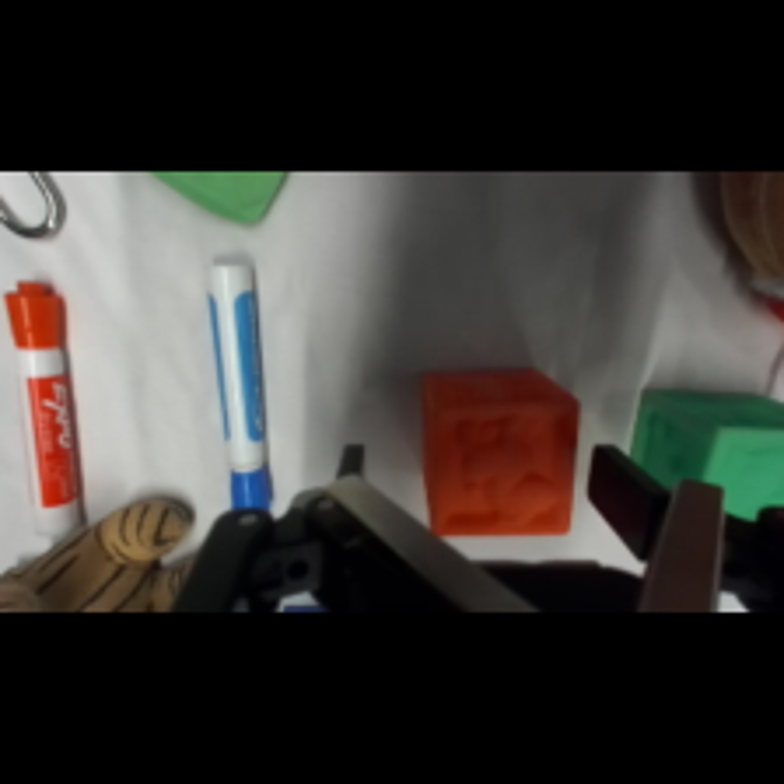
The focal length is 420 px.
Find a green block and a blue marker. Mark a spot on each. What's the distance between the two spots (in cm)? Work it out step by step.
Green block: pixel (729, 442), depth ~ 16.3 cm
Blue marker: pixel (232, 302), depth ~ 18.0 cm
Offset across the image ~ 20.6 cm
Depth offset = 18.0 - 16.3 = 1.7 cm
Distance = sqrt(offset across the image**2 + depth offset**2) = sqrt(20.6**2 + 1.7**2) = 20.7 cm
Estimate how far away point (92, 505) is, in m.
0.225
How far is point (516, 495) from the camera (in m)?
0.169
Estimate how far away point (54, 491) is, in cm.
20.9
